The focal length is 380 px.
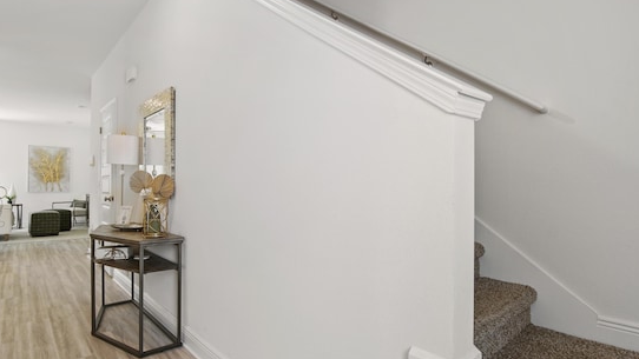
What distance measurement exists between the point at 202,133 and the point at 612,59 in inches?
85.0

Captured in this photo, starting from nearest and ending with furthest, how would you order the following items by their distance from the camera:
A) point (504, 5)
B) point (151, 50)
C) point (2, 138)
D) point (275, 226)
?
point (275, 226), point (504, 5), point (151, 50), point (2, 138)

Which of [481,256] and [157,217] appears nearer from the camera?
[481,256]

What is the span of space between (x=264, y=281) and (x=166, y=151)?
155 cm

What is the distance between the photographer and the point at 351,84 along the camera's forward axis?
4.48 ft

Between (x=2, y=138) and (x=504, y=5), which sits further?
(x=2, y=138)

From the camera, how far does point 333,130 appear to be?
144 cm

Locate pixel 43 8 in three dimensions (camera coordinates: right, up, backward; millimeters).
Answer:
(-2586, 1599, -3532)

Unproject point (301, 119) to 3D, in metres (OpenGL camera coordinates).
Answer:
(-0.08, 0.25, -1.60)

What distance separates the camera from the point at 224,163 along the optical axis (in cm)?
215

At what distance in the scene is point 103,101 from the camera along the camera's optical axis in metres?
4.96

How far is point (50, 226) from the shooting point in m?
7.95

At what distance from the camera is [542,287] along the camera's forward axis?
1884mm

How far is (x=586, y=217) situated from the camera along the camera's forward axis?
179 cm

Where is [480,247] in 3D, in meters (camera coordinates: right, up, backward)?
(0.85, -0.36, -2.05)

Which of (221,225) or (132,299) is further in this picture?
(132,299)

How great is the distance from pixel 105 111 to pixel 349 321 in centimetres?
462

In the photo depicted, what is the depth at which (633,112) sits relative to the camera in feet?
5.39

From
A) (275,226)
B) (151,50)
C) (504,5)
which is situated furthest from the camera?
(151,50)

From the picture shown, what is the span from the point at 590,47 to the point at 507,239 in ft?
3.25

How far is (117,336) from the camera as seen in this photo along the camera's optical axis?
2.70 m

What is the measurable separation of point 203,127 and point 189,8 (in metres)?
0.90

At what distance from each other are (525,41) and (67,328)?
140 inches
